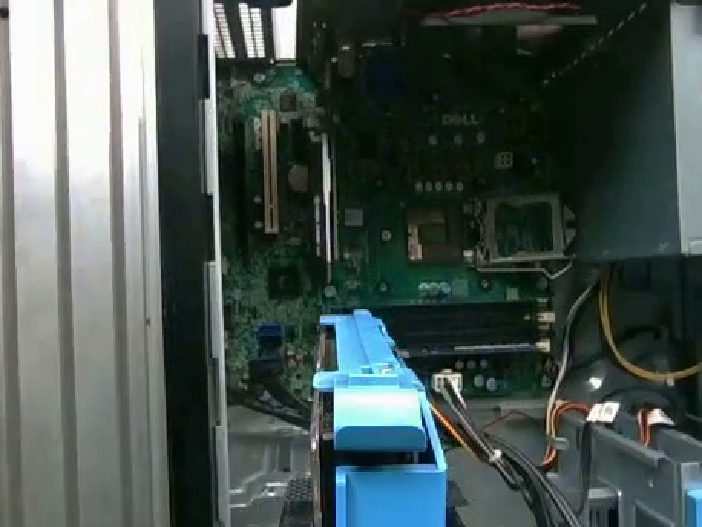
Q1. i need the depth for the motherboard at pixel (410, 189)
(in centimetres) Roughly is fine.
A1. 44 centimetres

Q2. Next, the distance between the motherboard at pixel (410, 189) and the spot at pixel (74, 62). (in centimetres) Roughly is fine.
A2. 26 centimetres

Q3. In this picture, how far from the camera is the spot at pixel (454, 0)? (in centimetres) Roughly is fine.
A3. 32 centimetres

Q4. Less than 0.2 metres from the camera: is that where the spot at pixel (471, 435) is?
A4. No

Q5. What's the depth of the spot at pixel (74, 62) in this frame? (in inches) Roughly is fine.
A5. 17 inches

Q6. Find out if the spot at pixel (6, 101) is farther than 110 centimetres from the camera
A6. No

